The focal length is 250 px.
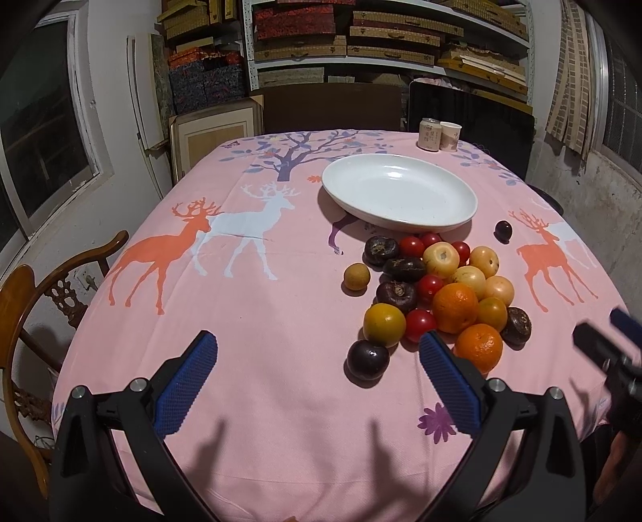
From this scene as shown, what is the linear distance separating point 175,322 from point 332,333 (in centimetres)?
15.8

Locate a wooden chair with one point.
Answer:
(24, 306)

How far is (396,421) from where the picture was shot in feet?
0.495

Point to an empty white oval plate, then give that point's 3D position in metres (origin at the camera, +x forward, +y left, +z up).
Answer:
[399,192], at (0.393, -0.141, 0.122)

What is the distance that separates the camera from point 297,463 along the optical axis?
131 mm

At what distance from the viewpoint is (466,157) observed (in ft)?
1.878

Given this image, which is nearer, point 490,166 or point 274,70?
point 490,166

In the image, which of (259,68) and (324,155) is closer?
(324,155)

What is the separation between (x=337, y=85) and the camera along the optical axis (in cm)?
116.0

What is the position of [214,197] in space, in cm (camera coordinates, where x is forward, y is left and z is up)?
(40.2, 18.3, 12.0)

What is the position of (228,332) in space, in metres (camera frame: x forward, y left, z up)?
(0.214, 0.083, -0.063)

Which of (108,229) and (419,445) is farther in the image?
(108,229)

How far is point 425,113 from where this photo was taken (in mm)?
1136

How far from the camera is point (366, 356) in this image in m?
0.173

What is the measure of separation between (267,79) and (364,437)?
165.3 cm

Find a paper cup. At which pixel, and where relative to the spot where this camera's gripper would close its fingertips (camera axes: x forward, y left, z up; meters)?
(451, 137), offset (0.437, -0.386, 0.401)

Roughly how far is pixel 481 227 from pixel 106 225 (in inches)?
59.34

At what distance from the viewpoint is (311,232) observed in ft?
1.073

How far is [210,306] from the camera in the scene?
235mm

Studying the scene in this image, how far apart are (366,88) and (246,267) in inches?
55.28
